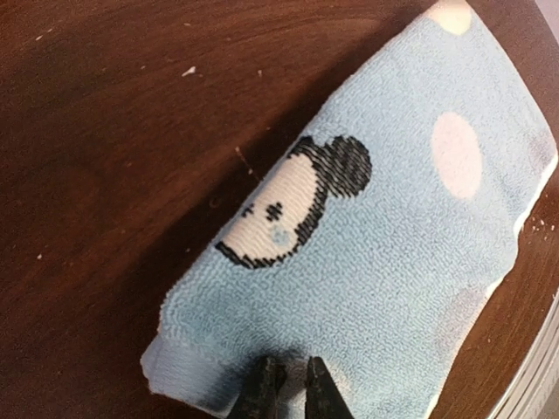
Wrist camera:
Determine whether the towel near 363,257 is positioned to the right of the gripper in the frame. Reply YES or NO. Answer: YES.
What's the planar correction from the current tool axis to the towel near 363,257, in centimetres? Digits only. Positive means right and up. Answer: 2.7, 3.1
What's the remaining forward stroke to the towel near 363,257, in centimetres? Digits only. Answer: 2.6
